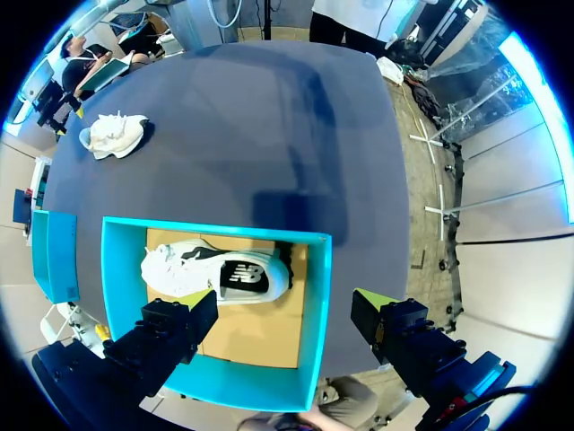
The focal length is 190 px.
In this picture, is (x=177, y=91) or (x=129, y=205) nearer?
(x=129, y=205)

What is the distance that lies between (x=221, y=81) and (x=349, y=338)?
0.720m

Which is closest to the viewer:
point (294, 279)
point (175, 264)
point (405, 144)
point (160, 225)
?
point (160, 225)

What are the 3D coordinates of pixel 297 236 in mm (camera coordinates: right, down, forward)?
(14, 20, 221)

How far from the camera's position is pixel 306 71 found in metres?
0.412

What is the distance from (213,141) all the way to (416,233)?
1405 mm

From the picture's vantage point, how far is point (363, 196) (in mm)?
374

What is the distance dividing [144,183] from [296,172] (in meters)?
0.366

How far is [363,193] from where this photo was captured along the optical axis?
0.374m

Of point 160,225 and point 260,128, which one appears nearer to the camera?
point 160,225

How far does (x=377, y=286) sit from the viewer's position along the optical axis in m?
0.354

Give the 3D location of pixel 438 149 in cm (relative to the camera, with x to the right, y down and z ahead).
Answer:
(141.8, -65.1, 124.9)

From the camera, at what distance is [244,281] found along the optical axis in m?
0.303

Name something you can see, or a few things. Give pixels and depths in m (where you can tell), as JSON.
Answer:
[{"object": "crumpled white bag", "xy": [111, 135]}, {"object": "teal shoebox", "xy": [318, 297], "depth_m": 0.233}]

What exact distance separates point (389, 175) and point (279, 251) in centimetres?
30.0

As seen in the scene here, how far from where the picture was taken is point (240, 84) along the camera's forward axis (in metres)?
0.400

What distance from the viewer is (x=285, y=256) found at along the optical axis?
1.152 feet

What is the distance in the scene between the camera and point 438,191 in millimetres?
1203
